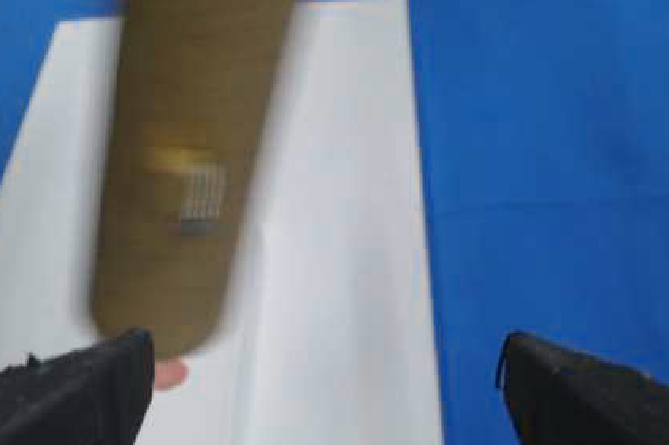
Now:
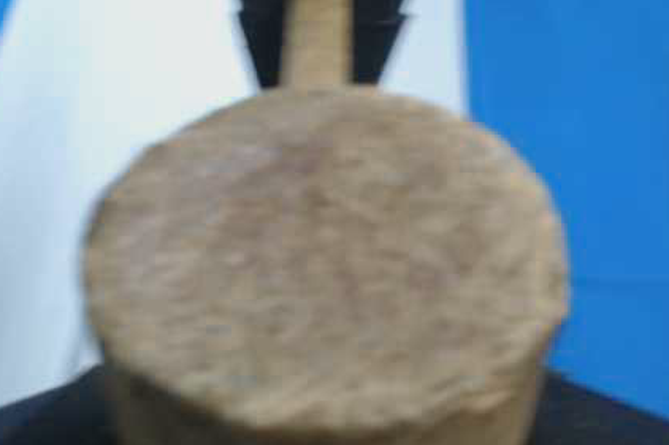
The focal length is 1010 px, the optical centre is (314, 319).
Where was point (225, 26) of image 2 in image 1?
hidden
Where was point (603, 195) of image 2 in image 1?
[527, 142]
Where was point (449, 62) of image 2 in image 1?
[405, 57]
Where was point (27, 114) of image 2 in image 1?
[71, 110]
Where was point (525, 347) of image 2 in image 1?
moved
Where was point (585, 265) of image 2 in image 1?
[514, 189]
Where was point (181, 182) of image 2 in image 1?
out of view
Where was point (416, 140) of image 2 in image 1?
out of view
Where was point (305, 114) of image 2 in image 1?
out of view
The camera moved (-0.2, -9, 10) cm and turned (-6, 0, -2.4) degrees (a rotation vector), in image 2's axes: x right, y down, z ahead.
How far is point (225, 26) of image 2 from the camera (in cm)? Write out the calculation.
Match in image 1: hidden, so can't triangulate
Estimated depth ≈ 48.5 cm
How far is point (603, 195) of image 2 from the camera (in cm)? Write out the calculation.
Match in image 1: (527, 142)
Lens distortion: small
With the camera's turn undone = (527, 142) rotated by (6, 0, 2.4) degrees = (542, 40)
Parallax in y = 40 - 195 = -155 px
Pixels from centre = 40 - 319 = -279 px
Depth = (focal length × move down - pixels from centre × move ahead) / parallax = (1010 × (-9) - (-279) × 10) / (-155) = (-9090 - (-2790)) / (-155) = -6300 / (-155) = 40.6 cm
